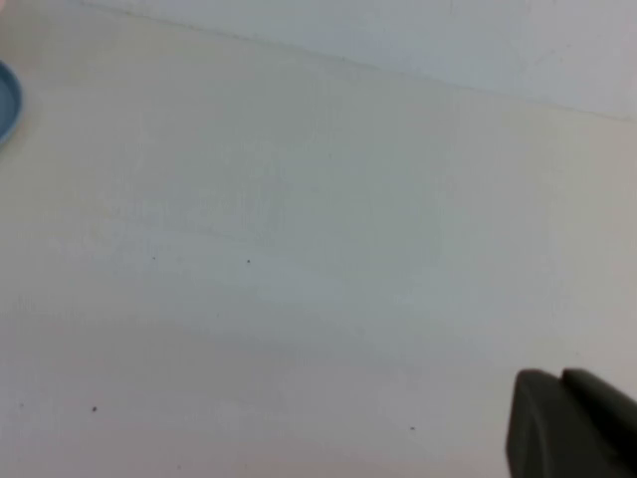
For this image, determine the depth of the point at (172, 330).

~30.5 cm

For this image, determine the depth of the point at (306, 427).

~28.5 cm

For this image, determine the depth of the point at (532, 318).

~38.1 cm

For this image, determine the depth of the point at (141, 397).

~27.4 cm

